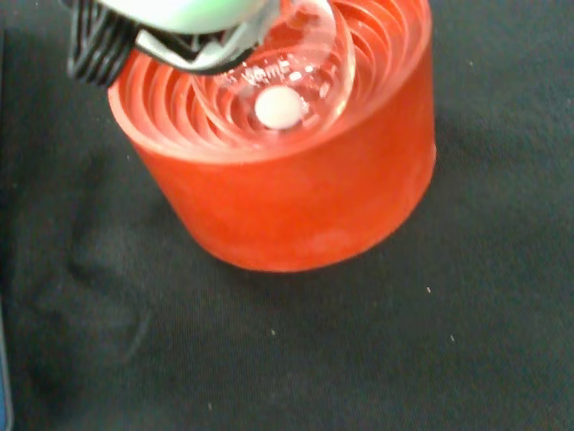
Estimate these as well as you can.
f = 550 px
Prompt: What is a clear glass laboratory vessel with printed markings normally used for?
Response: It is normally used to hold and mix liquids or other substances.

Prompt: Where along the depth axis is pixel x=108, y=171, counting from the camera? [cm] Answer in JSON.
Response: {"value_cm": 21.5}

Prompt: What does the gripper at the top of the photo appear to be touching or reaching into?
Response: A clear, round glass container

Prompt: Where along the depth axis is pixel x=73, y=250, counting from the camera? [cm] Answer in JSON.
Response: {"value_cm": 19.3}

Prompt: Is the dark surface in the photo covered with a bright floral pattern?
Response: No, it's plain

Prompt: Is it more than 7 cm from the camera to the small white pellet at x=280, y=108? Answer in JSON.
Response: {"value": true}

Prompt: What distance is there between the small white pellet at x=280, y=108 and the stand at x=295, y=194? [cm] Answer in JSON.
Response: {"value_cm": 2.6}

